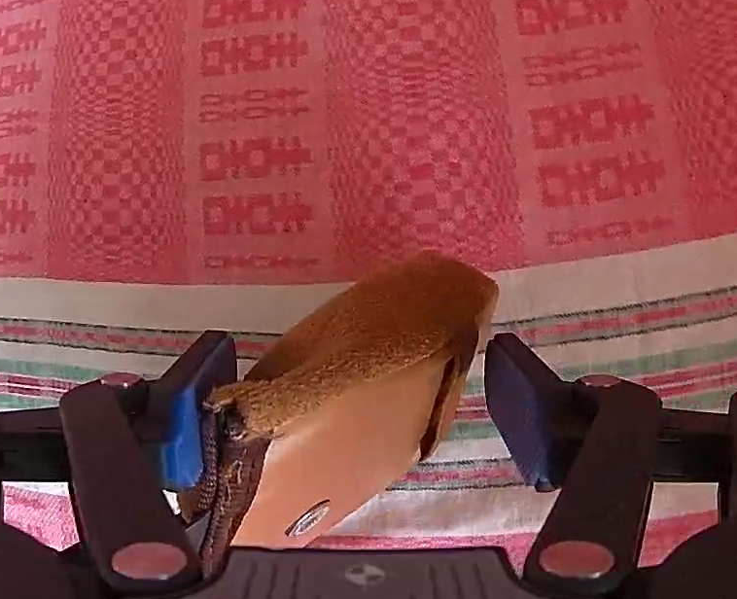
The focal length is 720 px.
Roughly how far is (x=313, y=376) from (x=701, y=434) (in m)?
0.064

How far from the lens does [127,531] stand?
0.214ft

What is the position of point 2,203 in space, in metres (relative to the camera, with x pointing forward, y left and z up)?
(0.254, 0.141, 0.032)

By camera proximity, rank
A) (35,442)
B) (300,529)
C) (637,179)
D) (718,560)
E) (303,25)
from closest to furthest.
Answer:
(718,560) → (35,442) → (300,529) → (637,179) → (303,25)

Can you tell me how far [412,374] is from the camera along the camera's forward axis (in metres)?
0.138

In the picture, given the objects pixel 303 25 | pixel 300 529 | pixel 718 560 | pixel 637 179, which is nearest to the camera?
pixel 718 560

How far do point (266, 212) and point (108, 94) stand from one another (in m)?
0.078

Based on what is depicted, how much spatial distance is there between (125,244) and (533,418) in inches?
6.92

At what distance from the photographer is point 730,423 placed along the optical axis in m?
0.085

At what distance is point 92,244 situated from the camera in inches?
9.65

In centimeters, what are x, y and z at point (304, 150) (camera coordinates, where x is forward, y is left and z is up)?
(22.8, 2.0, 4.7)

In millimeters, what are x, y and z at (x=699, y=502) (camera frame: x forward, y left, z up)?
(186, -92, -60)

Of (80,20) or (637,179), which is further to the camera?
(80,20)

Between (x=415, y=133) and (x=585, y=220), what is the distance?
0.058m

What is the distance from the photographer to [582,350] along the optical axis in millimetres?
207

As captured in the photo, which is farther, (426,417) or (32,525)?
(32,525)

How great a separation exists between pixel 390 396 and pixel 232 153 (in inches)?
4.98

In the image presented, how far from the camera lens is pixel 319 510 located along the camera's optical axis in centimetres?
14.2

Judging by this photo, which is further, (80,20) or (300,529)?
(80,20)

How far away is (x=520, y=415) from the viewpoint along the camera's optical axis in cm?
11.5

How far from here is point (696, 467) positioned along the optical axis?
8.8 centimetres

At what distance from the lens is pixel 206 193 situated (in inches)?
9.27

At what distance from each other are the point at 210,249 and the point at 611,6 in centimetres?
15.1
